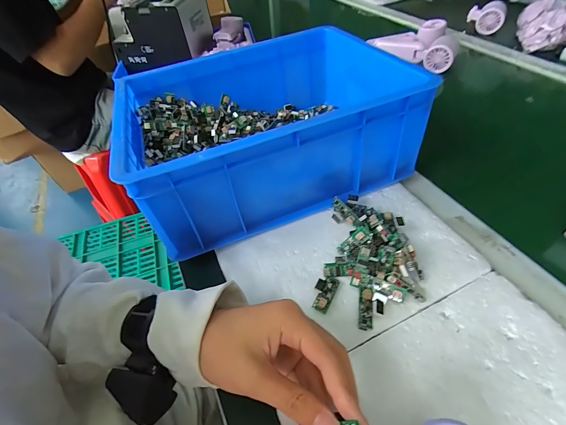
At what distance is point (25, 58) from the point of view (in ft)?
2.247

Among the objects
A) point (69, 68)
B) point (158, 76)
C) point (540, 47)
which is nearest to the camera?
point (158, 76)

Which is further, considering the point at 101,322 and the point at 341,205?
the point at 341,205

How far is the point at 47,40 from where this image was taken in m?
0.689

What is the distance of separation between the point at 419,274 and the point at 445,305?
35 mm

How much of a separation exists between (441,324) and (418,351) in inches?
1.40

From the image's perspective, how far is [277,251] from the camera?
0.339m

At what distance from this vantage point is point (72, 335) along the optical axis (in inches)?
10.79

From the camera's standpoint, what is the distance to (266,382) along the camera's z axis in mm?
204

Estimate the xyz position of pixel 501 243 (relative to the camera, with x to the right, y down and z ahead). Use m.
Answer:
(0.242, 0.034, 0.334)

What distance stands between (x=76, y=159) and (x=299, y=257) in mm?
930

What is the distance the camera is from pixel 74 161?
3.079 feet

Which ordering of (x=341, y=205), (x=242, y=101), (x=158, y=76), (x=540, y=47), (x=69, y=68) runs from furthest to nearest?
(x=69, y=68), (x=540, y=47), (x=242, y=101), (x=158, y=76), (x=341, y=205)

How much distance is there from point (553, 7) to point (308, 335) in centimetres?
83.6

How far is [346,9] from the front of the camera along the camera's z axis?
124.0 cm

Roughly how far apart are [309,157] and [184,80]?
245mm

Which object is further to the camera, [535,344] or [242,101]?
[242,101]

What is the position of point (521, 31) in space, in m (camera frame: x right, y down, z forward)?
(0.507, -0.384, 0.635)

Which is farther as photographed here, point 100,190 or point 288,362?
point 100,190

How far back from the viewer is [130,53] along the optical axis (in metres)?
0.618

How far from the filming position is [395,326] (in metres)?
0.277

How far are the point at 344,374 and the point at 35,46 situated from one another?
3.012ft

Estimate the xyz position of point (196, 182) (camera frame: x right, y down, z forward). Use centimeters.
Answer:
(-8.2, -2.9, 28.2)
